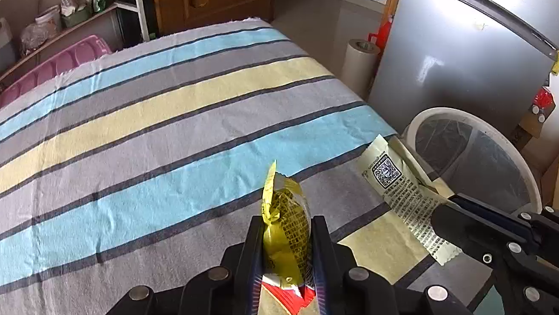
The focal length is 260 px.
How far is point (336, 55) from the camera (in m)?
1.386
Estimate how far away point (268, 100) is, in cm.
24.5
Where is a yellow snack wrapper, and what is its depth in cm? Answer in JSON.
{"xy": [286, 224], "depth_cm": 10.1}
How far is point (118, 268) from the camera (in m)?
0.131
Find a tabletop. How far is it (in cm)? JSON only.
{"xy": [123, 122], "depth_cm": 21.5}
